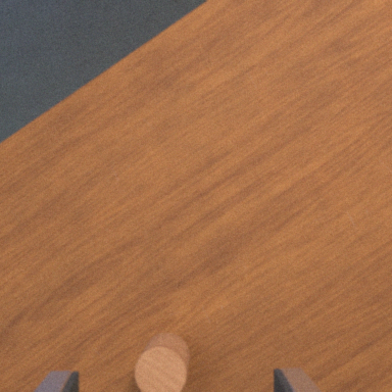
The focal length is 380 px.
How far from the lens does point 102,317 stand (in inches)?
15.80

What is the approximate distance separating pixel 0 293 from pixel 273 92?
14.38 inches

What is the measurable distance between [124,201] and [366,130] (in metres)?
0.264

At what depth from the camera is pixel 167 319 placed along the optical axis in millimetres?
398

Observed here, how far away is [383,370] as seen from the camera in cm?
38.4

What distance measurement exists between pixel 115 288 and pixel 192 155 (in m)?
0.163

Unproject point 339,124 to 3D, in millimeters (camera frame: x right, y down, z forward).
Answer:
(149, -74, 401)

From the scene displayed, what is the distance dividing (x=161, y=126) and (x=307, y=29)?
18.7cm

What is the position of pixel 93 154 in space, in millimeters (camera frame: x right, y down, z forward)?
(-112, -45, 413)

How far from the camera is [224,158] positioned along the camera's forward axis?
0.405 meters

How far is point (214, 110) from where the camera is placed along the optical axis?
0.409m

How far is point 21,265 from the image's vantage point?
1.344ft

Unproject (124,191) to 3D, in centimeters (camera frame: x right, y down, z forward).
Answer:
(-7.7, -0.5, 40.9)

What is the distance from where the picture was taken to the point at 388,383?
15.07 inches

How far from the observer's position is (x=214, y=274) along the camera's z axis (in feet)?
1.307

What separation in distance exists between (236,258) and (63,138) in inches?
8.99

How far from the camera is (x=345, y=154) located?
399mm
